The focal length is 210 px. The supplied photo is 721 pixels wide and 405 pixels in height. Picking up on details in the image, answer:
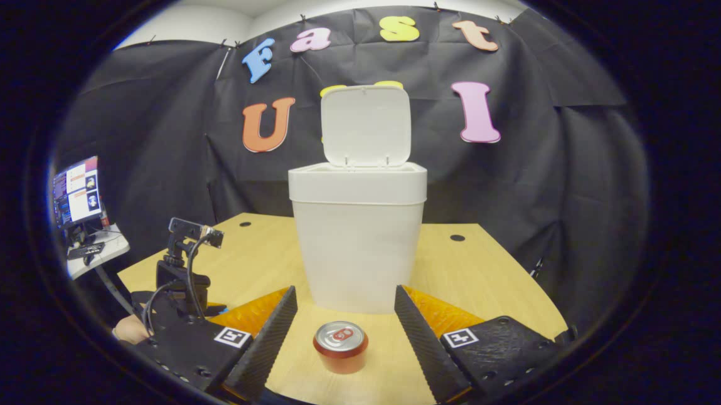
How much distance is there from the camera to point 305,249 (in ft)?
0.87

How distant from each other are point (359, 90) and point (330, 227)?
316 mm

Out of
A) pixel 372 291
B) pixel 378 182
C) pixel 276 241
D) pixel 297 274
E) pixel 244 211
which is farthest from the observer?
pixel 244 211

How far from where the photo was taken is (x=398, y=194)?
0.22 metres

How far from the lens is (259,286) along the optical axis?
34.2cm

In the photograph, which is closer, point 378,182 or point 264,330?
point 264,330

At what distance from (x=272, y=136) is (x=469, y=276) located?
37.21 inches

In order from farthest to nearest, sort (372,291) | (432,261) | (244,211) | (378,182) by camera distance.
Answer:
(244,211)
(432,261)
(372,291)
(378,182)

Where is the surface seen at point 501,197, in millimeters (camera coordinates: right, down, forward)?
(561, -24, 651)

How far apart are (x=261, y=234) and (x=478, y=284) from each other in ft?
2.15

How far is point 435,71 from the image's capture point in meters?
0.60

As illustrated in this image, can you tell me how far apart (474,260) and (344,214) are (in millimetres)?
398

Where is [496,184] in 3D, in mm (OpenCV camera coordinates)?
(529, -81, 645)

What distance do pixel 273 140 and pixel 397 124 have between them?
2.182 feet

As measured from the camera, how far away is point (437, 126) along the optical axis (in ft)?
2.15

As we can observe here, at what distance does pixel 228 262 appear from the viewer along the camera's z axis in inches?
16.34

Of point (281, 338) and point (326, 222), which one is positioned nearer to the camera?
point (281, 338)

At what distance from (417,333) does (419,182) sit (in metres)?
0.18

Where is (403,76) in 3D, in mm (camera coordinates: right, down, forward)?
(178, -567, 639)

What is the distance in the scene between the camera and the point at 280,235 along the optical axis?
0.62 m

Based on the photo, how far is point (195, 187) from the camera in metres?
0.78

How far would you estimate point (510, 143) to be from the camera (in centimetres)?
58.2

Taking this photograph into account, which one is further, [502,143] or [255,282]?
[502,143]
